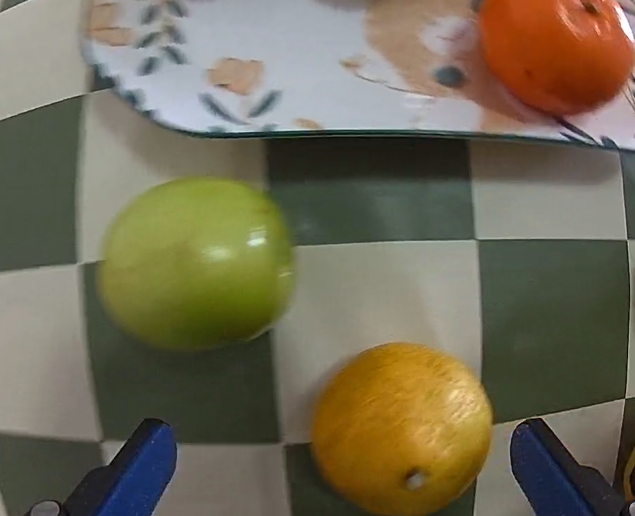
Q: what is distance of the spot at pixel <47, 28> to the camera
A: The spot at pixel <47, 28> sits about 16.1 centimeters away.
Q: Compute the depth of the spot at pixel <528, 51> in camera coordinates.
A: Its depth is about 11.5 centimeters.
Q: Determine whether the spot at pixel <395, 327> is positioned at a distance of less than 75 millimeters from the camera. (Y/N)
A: N
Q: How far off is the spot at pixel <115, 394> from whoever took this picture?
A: About 15.3 centimeters.
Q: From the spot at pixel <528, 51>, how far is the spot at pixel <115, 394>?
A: Roughly 19.9 centimeters in a straight line.
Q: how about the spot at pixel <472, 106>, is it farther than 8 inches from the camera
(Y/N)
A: N
